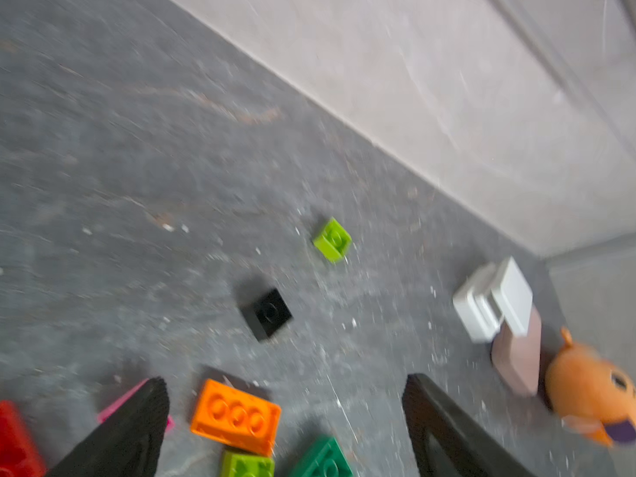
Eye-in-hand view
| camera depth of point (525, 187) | 60.9 cm |
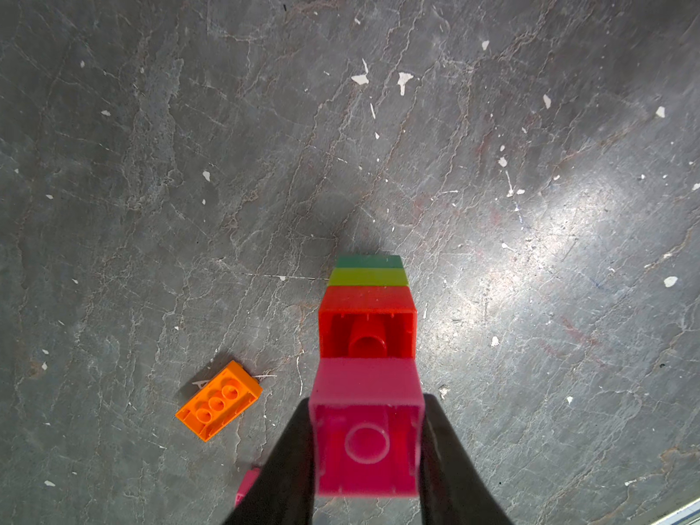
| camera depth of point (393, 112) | 16.4 cm |
